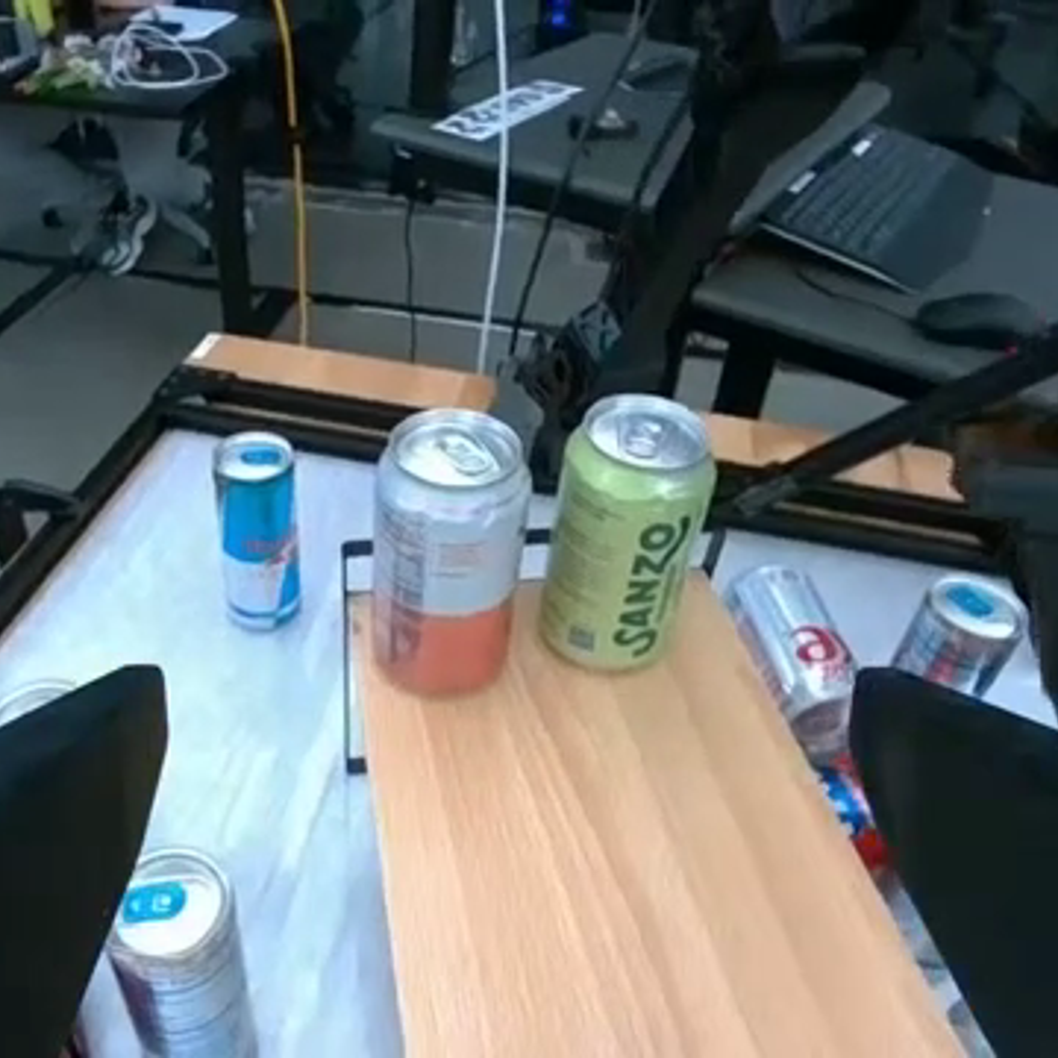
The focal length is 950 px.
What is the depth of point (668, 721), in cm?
44.1
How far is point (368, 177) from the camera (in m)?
3.261
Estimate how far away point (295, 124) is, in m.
2.401
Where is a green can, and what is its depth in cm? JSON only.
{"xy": [636, 459], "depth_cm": 39.1}
